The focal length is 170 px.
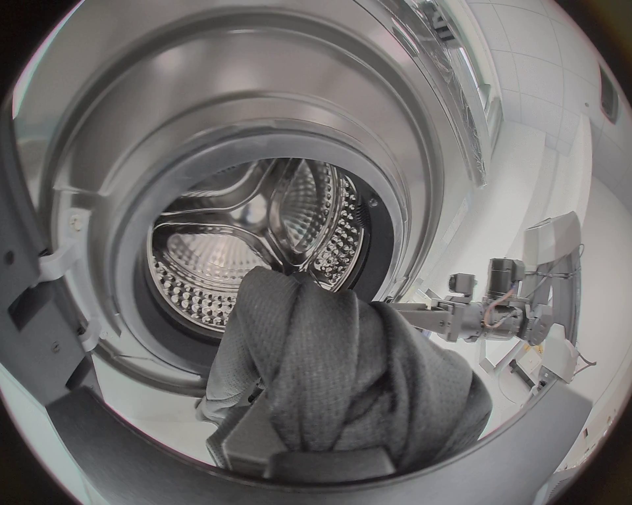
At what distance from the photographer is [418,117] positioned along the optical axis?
11.2 cm

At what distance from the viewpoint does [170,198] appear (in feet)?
0.25

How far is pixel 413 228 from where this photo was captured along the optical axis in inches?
8.35

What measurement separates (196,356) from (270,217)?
1.080 ft

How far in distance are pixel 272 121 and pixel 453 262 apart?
2.45m

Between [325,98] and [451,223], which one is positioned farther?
[451,223]

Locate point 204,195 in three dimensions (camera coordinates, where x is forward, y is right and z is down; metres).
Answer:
(0.315, -0.239, -0.122)

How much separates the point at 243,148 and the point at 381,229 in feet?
0.56

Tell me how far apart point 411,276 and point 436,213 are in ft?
0.39

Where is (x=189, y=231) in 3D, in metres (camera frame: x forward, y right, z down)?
(0.342, -0.295, -0.048)

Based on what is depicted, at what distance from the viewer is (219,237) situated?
0.38 meters

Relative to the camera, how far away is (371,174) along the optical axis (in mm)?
128

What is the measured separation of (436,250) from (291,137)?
284mm

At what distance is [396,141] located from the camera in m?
0.13

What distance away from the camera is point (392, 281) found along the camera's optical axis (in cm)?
25.6

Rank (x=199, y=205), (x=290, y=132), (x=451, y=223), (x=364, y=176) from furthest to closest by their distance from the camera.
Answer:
(x=199, y=205) → (x=451, y=223) → (x=364, y=176) → (x=290, y=132)

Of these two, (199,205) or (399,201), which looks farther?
(199,205)

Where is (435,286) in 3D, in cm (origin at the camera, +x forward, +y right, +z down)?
(196.2, 158.7, 45.2)

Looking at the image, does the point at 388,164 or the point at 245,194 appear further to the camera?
the point at 245,194

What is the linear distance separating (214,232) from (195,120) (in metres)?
0.35

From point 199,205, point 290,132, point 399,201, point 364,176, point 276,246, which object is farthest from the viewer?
point 276,246

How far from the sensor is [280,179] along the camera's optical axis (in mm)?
372

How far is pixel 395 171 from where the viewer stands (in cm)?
14.5
